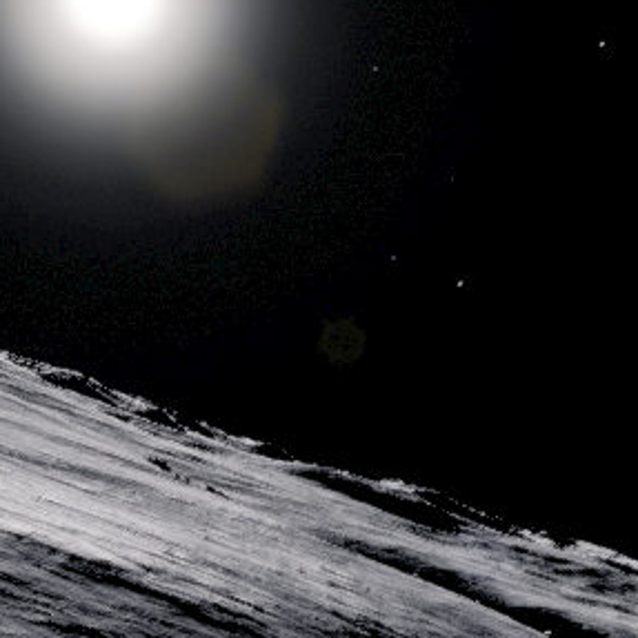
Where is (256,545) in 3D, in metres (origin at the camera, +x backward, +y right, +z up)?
(-29.48, -2.54, -9.82)

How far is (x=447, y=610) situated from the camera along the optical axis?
31.1m

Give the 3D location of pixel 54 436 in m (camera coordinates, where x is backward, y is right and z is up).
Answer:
(-50.34, -17.71, -8.61)

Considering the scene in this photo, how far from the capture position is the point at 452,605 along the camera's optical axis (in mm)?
33079

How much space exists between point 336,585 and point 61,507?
413 inches

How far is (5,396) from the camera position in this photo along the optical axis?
72.2 meters

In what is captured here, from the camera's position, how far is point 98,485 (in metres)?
31.3

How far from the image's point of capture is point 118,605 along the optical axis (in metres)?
13.8

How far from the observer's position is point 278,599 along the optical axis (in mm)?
20092

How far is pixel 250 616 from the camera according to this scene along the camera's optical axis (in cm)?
1676

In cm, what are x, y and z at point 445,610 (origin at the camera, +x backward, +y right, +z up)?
(-3087, 594, -1368)

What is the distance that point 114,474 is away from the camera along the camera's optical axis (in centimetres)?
3867

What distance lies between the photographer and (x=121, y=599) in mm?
14283
